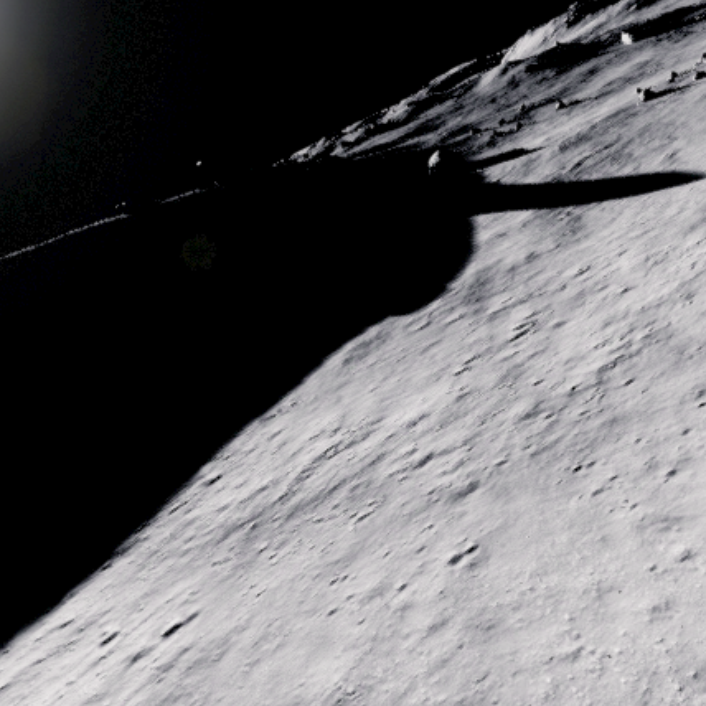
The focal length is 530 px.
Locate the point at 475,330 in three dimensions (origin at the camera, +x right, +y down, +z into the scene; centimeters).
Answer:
(597, -120, 2747)

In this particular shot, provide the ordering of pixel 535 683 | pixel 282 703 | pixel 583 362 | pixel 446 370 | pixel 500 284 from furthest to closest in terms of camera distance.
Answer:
pixel 500 284 > pixel 446 370 > pixel 583 362 > pixel 282 703 > pixel 535 683

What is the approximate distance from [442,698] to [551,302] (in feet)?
65.5

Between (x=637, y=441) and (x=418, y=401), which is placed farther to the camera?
(x=418, y=401)

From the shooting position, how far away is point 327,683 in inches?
465

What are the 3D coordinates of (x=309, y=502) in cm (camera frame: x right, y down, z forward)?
(-171, 539, 1956)

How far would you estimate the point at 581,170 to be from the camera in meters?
44.8

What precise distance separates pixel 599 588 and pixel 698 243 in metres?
19.6

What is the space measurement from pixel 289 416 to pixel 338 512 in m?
10.9

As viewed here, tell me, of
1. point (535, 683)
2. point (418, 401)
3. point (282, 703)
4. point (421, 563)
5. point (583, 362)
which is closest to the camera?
point (535, 683)

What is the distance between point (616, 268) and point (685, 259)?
326 centimetres

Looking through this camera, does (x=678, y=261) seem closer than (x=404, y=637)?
No

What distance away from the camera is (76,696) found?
16045 millimetres

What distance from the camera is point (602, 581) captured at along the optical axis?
1114 cm

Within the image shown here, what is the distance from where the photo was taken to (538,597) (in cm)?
1141

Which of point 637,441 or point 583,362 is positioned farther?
point 583,362

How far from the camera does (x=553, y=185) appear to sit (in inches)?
1786

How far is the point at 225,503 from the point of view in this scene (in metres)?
23.2

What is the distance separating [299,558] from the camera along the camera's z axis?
16630mm

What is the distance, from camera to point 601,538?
12126 mm

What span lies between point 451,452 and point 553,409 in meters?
3.43

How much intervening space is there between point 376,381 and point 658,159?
2710cm

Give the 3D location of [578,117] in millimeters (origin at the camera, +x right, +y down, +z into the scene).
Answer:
(29123, -31156, 72033)
